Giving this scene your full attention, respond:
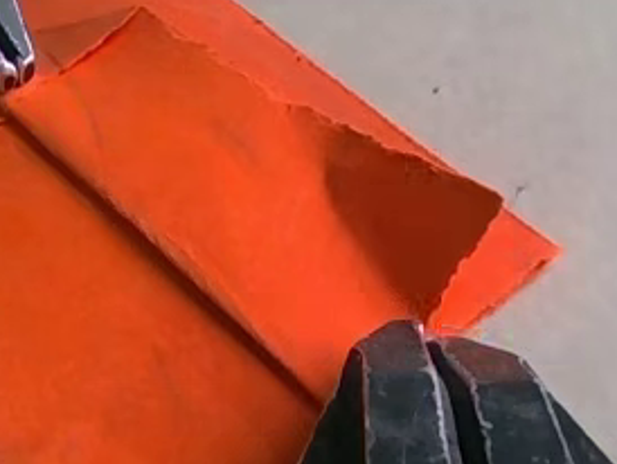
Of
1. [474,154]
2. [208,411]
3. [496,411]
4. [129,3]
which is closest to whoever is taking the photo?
[496,411]

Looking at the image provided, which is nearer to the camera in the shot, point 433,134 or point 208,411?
point 208,411

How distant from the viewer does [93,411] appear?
0.103m

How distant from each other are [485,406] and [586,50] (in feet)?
0.274

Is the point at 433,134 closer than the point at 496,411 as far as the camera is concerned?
No

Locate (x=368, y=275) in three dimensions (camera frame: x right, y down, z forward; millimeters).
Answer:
(8, 6, 117)

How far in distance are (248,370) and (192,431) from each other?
0.035 ft

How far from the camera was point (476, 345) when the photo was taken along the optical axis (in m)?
0.094

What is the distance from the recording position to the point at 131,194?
5.12 inches

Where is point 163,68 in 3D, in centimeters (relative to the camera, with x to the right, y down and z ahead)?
(-2.3, -2.6, 14.4)

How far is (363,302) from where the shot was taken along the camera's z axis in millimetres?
114

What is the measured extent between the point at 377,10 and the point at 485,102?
0.029 meters

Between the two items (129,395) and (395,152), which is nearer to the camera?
(129,395)

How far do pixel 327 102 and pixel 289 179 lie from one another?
15mm

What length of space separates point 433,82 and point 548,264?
0.125 ft

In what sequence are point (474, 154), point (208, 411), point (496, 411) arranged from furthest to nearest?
point (474, 154) > point (208, 411) > point (496, 411)

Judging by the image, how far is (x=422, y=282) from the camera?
0.377 feet

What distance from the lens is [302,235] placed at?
4.85 inches

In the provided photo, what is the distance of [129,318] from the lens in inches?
4.46

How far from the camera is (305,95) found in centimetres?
13.8

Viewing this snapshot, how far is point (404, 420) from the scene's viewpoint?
0.073m

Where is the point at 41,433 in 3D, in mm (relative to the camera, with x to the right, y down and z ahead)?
(-30, 23, 101)
